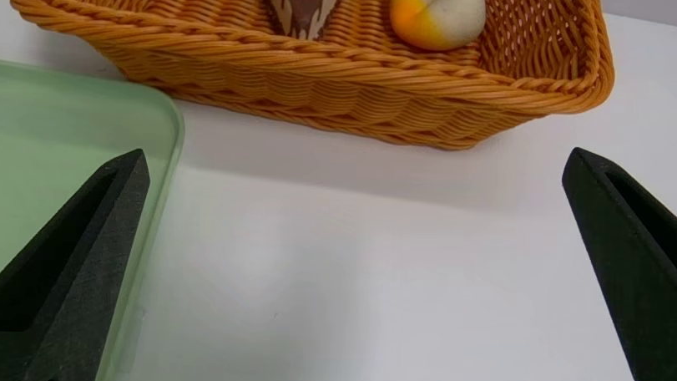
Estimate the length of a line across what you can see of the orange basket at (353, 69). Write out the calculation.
Real span ≈ 28.7 cm
Edges: (22, 17), (603, 17)
Span in the image = 603 − 22 = 581 px
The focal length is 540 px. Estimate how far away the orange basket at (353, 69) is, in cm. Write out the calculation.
Distance from the camera = focal length × real span ÷ span in the image = 540 × 28.7 ÷ 581 = 26.7 cm
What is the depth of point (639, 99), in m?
0.384
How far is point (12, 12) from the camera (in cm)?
35.2
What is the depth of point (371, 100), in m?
0.284
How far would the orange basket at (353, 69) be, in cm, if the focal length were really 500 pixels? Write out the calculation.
Distance from the camera = focal length × real span ÷ span in the image = 500 × 28.7 ÷ 581 = 24.7 cm
